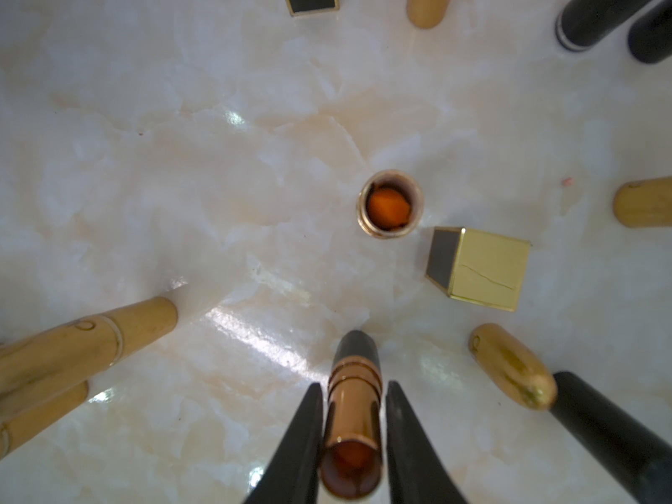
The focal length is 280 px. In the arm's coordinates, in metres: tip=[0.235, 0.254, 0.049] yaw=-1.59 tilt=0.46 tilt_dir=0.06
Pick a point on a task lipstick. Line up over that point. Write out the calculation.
Task lipstick: pixel (353, 427)
Spot straight below the gripper: (355, 402)
Error right in the image ≈ 0.001 m
Error up in the image ≈ 0.007 m, after correcting for the viewing angle (in raw pixels, the point is below the landing spot)
Image right, in the arm's axes = (cos(yaw), sin(yaw)) = (cos(-1.59), sin(-1.59)) = (-0.019, -1.000)
Image up, in the arm's axes = (-sin(yaw), cos(yaw)) = (1.000, -0.019)
Move = error right * image right + error up * image up = 0.001 * (-0.019, -1.000) + 0.007 * (1.000, -0.019) = (0.007, -0.001) m
Target = tip + move = (0.235, 0.254) + (0.007, -0.001) = (0.242, 0.253) m
Distance to move = sqrt(0.007^2 + (-0.001)^2) = 0.007 m
Lined up already (within 0.02 m)? 0.007 < 0.02, so yes
